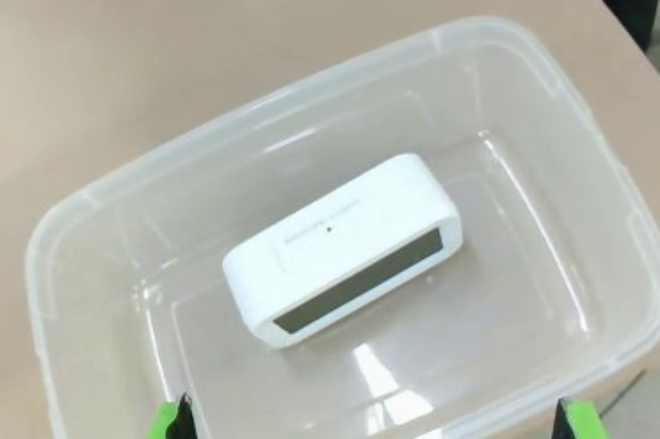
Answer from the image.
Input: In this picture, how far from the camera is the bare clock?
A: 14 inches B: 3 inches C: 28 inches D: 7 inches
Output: A: 14 inches
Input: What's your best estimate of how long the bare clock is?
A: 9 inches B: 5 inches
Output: B: 5 inches
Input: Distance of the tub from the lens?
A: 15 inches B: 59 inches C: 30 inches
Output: A: 15 inches
